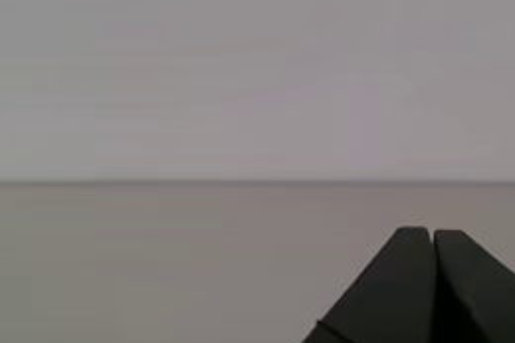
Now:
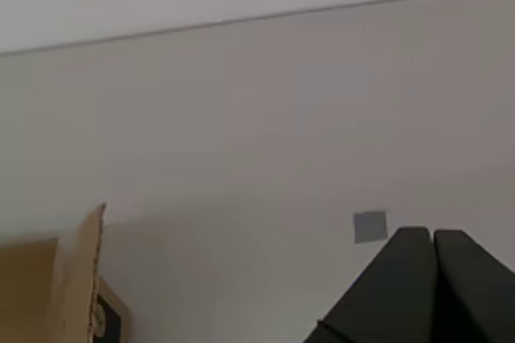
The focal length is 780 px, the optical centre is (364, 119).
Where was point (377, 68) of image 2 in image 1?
[360, 256]
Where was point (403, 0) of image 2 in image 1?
[397, 187]
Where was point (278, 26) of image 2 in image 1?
[257, 197]
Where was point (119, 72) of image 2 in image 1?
[72, 221]
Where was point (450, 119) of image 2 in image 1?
hidden
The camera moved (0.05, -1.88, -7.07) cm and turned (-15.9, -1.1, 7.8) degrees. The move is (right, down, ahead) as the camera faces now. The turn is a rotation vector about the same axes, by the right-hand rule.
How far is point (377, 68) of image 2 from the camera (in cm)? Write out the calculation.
Same point in image 1: (360, 256)
Lens distortion: small
With the camera's turn undone = (360, 256) rotated by (15.9, 1.1, -7.8) degrees = (379, 37)
Shift in y = 37 − 68 = -31 px
Pixels from centre = 37 − 119 = -82 px
Depth = (focal length × move down − pixels from centre × move ahead) / shift = (780 × (-1.88) − (-82) × (-7.07)) / (-31) = (-1466.4 − 579.74) / (-31) = -2046.14 / (-31) = 66.0 cm
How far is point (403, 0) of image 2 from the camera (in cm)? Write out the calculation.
Same point in image 1: (397, 187)
Lens distortion: small
With the camera's turn undone = (397, 187) rotated by (15.9, 1.1, -7.8) degrees = (407, -37)
Shift in y = -37 − 0 = -37 px
Pixels from centre = -37 − 119 = -156 px
Depth = (focal length × move down − pixels from centre × move ahead) / shift = (780 × (-1.88) − (-156) × (-7.07)) / (-37) = (-1466.4 − 1102.92) / (-37) = -2569.32 / (-37) = 69.4 cm
